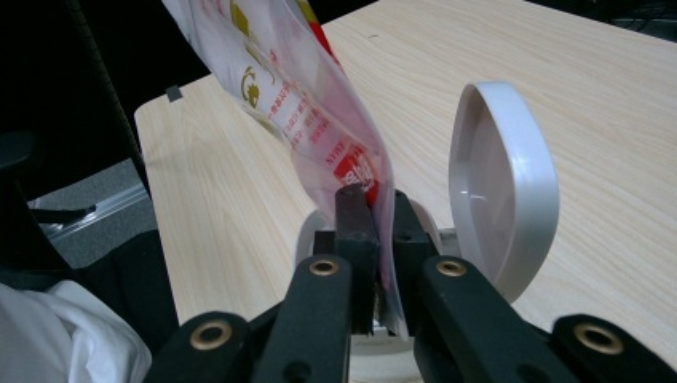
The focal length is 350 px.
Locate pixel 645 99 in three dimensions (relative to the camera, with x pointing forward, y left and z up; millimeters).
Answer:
(345, -308, 92)

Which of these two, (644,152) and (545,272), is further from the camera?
(644,152)

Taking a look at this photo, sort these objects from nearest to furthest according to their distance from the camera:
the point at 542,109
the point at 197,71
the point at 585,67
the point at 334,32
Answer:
the point at 542,109 < the point at 585,67 < the point at 334,32 < the point at 197,71

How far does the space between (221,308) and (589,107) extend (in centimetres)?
40.4

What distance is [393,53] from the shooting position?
49.5 cm

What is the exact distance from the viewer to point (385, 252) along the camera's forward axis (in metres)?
0.080

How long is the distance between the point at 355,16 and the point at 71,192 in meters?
1.404

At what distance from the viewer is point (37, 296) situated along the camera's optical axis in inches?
13.14

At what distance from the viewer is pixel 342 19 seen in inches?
23.66

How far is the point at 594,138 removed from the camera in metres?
0.326

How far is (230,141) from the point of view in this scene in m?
0.433

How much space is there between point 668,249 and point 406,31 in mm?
425

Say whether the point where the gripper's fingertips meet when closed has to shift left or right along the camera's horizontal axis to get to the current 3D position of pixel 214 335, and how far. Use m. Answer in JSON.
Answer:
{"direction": "left", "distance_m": 0.030}

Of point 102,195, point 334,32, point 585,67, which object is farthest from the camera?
point 102,195

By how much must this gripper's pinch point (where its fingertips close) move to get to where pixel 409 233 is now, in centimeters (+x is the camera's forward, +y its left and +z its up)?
(-2.9, -0.8, -0.4)

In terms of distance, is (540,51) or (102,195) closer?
(540,51)

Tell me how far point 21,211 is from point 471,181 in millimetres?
543

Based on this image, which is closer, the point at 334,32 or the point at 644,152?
the point at 644,152

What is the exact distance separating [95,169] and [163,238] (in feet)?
3.977

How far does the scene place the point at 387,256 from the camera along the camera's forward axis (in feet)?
0.261

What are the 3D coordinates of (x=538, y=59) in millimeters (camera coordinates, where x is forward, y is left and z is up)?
(421, -245, 160)

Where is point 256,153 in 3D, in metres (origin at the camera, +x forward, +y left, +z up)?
(0.406, 0.096, 0.043)

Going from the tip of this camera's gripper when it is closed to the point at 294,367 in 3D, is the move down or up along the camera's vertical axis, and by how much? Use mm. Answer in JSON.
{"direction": "down", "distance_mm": 19}

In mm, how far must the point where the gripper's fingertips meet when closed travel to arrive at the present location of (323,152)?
41

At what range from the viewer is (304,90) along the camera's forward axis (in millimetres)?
120

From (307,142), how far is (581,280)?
0.742 ft

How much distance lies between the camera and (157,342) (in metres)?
0.360
